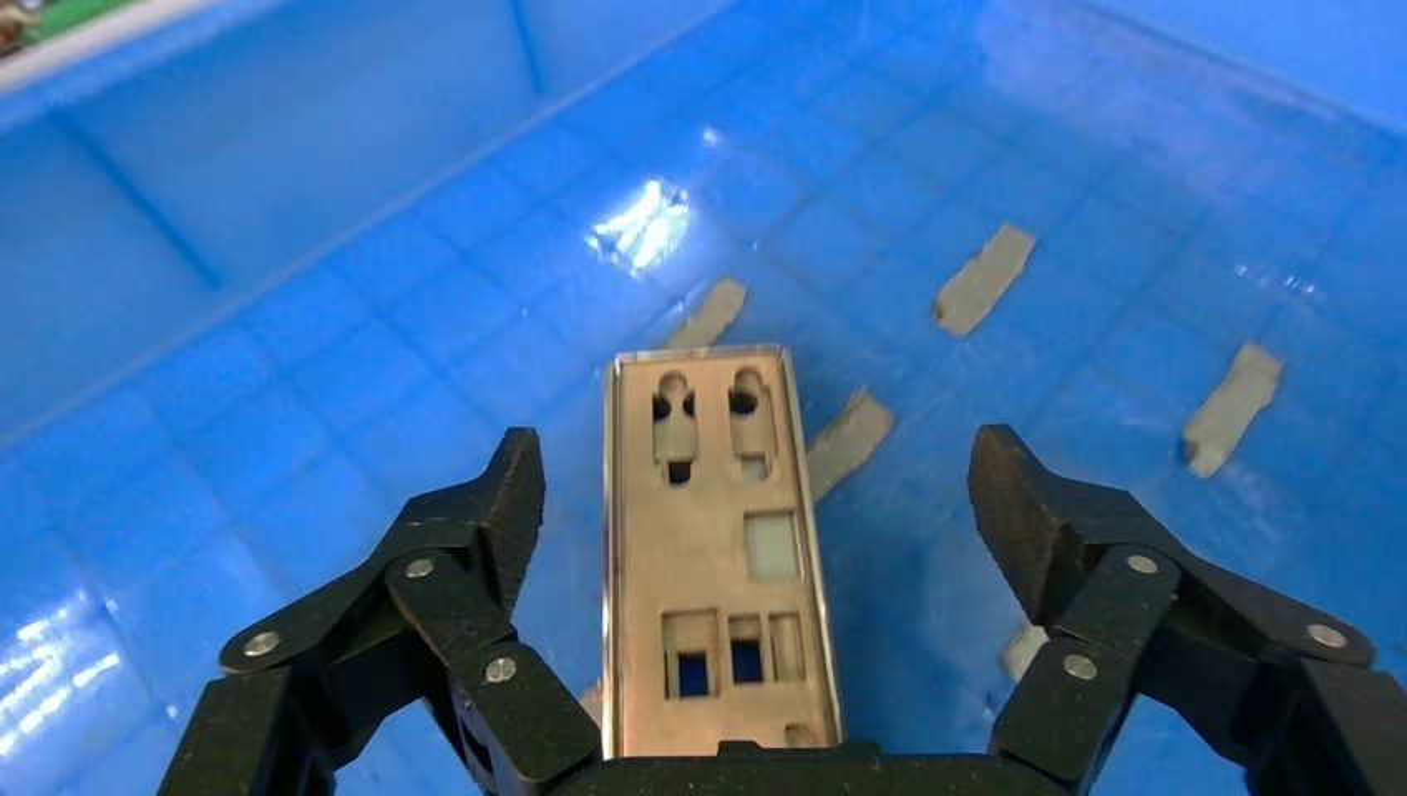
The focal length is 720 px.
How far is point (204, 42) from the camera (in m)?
0.18
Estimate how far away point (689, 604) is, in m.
0.16
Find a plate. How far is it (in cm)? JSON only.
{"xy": [715, 564], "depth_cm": 16.2}
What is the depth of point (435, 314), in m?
0.23
